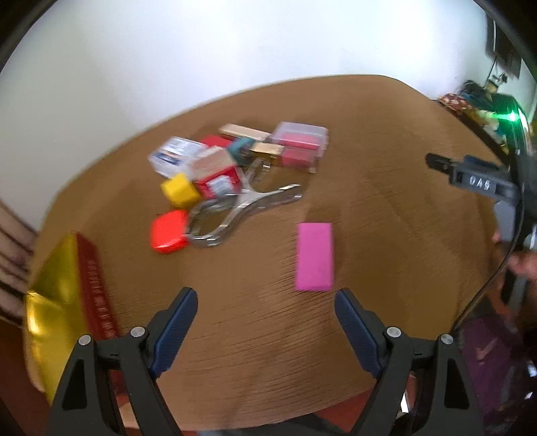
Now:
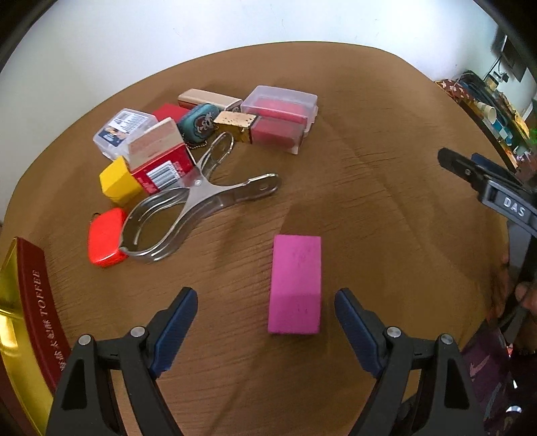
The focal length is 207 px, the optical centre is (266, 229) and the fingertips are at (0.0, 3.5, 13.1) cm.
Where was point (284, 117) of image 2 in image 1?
[303, 146]
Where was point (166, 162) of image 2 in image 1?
[221, 177]
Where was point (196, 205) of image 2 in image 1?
[243, 206]
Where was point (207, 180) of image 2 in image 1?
[251, 189]
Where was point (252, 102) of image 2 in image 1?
[279, 136]
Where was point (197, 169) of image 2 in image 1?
[244, 182]
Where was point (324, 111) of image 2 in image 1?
[334, 138]
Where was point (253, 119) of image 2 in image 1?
[280, 148]
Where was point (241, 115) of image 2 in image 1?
[272, 145]
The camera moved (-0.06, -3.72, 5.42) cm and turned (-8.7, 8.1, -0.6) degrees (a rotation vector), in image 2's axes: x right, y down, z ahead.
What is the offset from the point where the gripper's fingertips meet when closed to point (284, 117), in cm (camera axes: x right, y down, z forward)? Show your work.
Match in image 1: (303, 146)
Lens distortion: too large to triangulate
Depth ≈ 16.9 cm
Right of the camera ≈ 1.7 cm
Down from the camera ≈ -10.3 cm
From the fingertips = (right, down, depth) - fingertips = (1.7, -10.3, 16.9) - (0.0, 3.5, 13.1) = (1.7, -13.8, 3.8) cm
Between the fingers? no
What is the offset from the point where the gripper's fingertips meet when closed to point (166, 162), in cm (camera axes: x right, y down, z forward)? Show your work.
Match in image 1: (221, 177)
Lens distortion: too large to triangulate
Depth ≈ 14.2 cm
Right of the camera ≈ -7.7 cm
Down from the camera ≈ -5.2 cm
From the fingertips = (right, down, depth) - fingertips = (-7.7, -5.2, 14.2) - (0.0, 3.5, 13.1) = (-7.7, -8.7, 1.1) cm
Between the fingers? no
